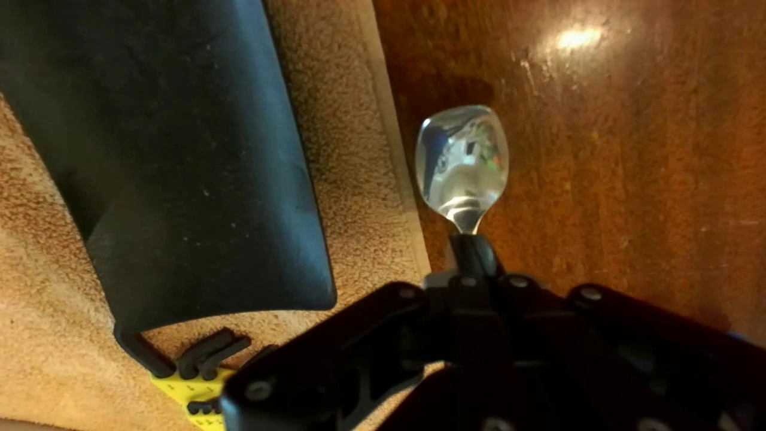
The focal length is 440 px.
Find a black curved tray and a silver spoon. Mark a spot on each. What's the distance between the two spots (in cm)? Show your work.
Black curved tray: pixel (142, 82), depth ≈ 15.7 cm
Silver spoon: pixel (461, 148), depth ≈ 16.5 cm
Gap in the image plane ≈ 11.8 cm
Depth gap = 16.5 - 15.7 = 0.8 cm
Total distance = √(gap in the image plane² + depth gap²) = √(11.8² + 0.8²) = 11.8 cm
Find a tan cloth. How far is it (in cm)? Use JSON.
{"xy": [75, 387], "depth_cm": 26.9}
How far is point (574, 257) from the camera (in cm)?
22.4
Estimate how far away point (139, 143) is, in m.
0.166
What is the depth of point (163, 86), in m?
0.158
